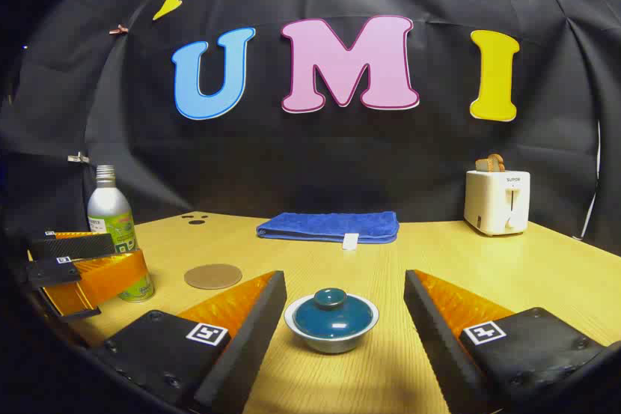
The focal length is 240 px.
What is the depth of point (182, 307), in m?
0.22
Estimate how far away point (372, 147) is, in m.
0.69
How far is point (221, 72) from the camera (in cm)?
65.2
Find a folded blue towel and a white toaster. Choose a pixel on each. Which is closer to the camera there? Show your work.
Folded blue towel: at (330, 227), depth ~ 62.0 cm
White toaster: at (497, 201), depth ~ 48.4 cm
Comparison: 48.4 < 62.0
Answer: white toaster
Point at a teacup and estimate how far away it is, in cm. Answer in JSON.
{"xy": [331, 330], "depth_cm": 15.2}
